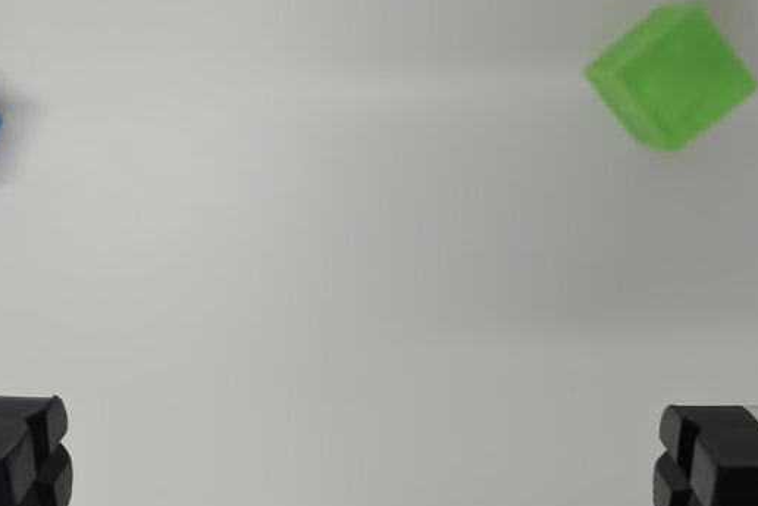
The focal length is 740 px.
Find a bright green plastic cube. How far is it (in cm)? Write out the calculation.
Position in the image: (672, 75)
Edge pixels: (634, 29), (709, 125)
Span in the image = sqrt((709 - 634)^2 + (125 - 29)^2) = 122 px
True span: about 6.5 cm
Distance from the camera = focal length * true span / span in the image = 740 * 6.5 / 122 = 39.4 cm
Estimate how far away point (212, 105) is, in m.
0.433
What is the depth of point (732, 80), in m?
0.384
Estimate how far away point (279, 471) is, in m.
0.486
